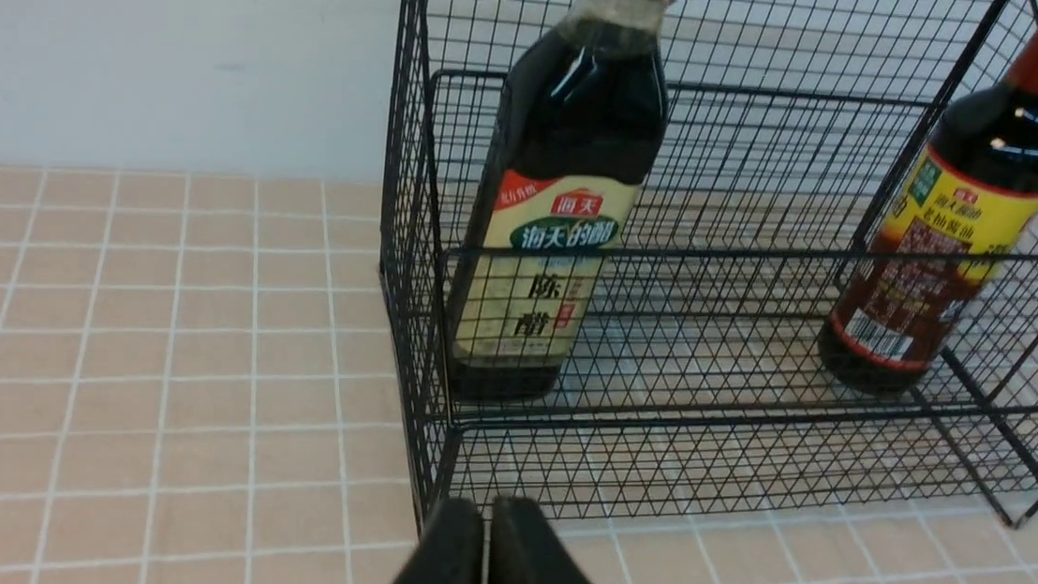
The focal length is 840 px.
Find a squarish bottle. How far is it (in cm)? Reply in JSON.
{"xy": [583, 113], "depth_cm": 35.8}
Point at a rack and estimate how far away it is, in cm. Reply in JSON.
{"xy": [712, 443], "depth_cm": 50.7}
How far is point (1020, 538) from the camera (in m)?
0.491
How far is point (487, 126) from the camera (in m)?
0.623
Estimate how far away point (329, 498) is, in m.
0.439
